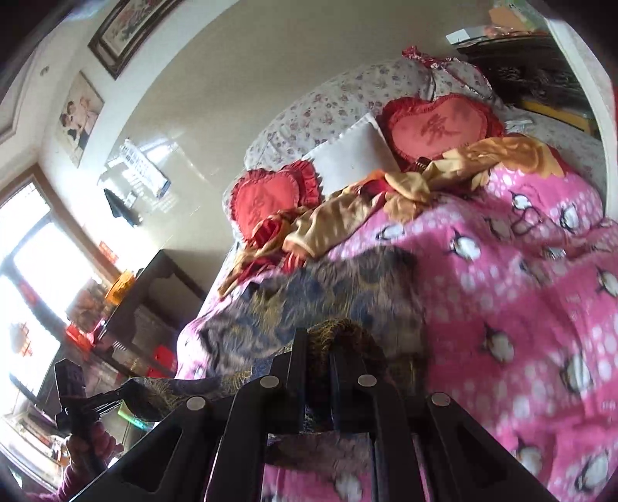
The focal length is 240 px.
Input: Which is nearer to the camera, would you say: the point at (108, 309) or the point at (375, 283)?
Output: the point at (375, 283)
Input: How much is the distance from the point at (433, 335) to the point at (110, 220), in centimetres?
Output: 232.2 centimeters
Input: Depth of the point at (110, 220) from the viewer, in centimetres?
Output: 148.3 centimeters
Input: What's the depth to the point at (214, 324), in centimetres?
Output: 46.9 centimeters
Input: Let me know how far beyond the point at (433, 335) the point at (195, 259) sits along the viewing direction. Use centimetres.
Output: 149.7 centimeters
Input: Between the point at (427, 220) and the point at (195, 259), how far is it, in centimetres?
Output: 178.1 centimeters
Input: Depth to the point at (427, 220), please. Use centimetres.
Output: 31.7 centimeters
